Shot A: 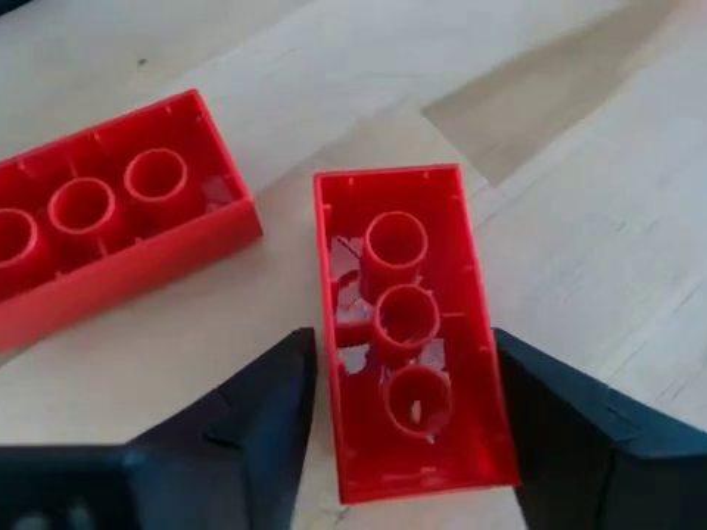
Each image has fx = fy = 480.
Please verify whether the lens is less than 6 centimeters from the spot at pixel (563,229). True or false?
false
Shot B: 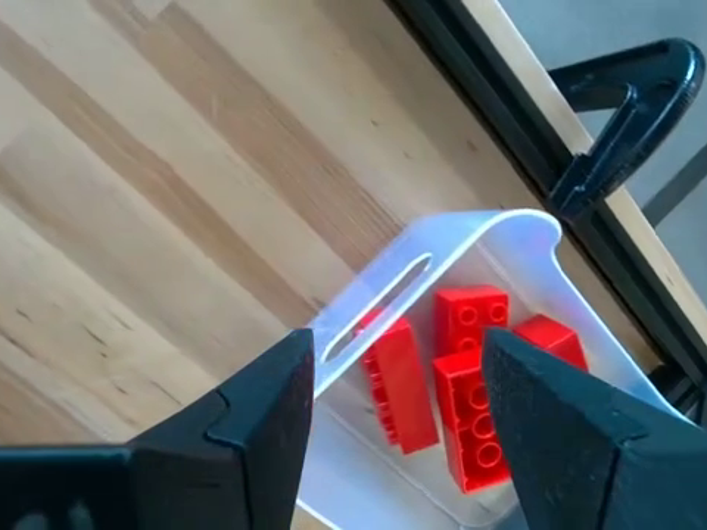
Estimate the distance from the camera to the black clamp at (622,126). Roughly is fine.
23 centimeters from the camera.
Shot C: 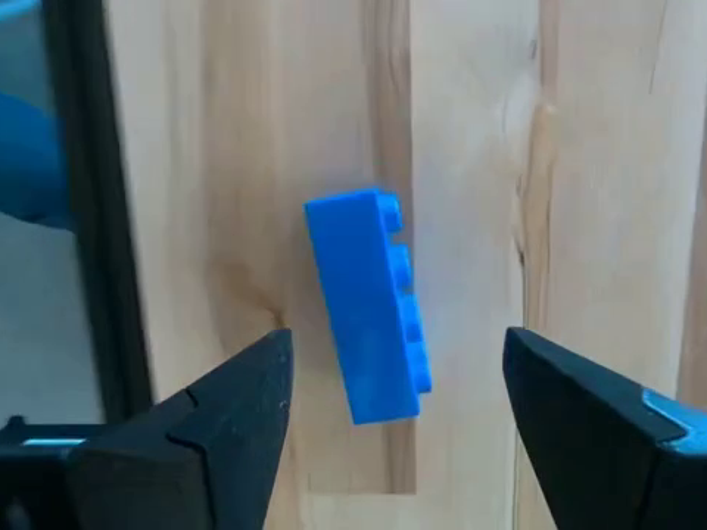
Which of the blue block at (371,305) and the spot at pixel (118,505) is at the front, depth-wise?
Should be the spot at pixel (118,505).
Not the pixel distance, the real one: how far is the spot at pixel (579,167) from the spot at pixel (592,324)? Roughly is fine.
Straight line: 5 centimeters.
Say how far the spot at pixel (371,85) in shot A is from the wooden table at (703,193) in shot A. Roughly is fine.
My estimate is 10 centimeters.
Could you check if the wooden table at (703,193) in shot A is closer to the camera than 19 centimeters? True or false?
true
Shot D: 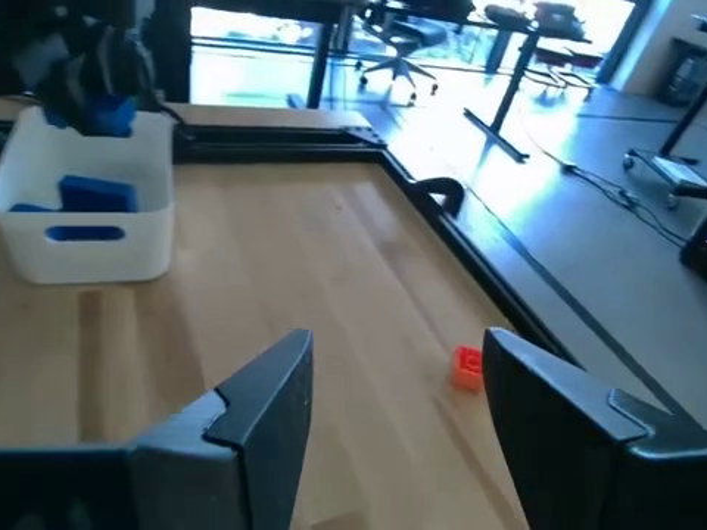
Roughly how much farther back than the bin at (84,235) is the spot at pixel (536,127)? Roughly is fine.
Roughly 360 centimeters farther from the camera.
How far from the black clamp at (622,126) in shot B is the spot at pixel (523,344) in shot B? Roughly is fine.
Close to 18 centimeters.
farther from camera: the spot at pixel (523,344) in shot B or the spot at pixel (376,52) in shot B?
The spot at pixel (376,52) in shot B.
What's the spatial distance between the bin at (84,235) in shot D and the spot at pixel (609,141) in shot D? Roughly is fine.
The distance is about 453 centimeters.
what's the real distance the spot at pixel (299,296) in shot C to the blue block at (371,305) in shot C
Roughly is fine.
approx 4 centimeters
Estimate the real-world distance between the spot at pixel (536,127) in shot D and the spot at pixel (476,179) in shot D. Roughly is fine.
My estimate is 142 centimeters.
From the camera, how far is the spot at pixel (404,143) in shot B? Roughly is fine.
Approximately 24 centimeters.
